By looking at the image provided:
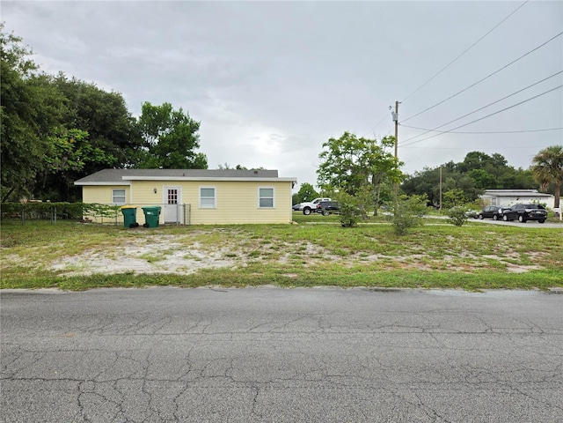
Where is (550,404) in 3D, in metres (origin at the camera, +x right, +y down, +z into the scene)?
(1.87, 1.34, 2.26)

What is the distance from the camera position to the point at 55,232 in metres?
13.7

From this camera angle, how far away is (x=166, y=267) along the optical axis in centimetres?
747

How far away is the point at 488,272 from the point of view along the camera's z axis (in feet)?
22.9

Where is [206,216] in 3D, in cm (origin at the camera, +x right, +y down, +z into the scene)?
(-440, 28, 1903)

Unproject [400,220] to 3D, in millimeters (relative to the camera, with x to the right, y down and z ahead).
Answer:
(4551, 353, 12422)

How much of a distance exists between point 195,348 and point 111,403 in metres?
0.96

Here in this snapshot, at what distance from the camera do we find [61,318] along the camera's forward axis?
4.07m

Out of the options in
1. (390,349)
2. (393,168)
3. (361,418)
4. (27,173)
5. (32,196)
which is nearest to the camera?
(361,418)

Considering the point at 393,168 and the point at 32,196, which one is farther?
the point at 32,196

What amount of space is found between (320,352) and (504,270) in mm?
6361

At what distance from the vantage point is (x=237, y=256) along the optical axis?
353 inches

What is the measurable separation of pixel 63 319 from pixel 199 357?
7.28ft

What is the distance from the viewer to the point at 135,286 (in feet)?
19.0

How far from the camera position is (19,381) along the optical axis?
2.57 m

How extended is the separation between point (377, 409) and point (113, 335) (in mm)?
2795

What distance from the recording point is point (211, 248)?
33.3 feet

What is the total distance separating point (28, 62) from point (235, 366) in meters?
18.8

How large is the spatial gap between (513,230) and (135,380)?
16.3 metres

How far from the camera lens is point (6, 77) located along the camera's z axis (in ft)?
42.1

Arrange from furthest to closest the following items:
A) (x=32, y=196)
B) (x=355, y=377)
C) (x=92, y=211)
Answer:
(x=32, y=196) > (x=92, y=211) > (x=355, y=377)

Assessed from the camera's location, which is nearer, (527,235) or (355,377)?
(355,377)
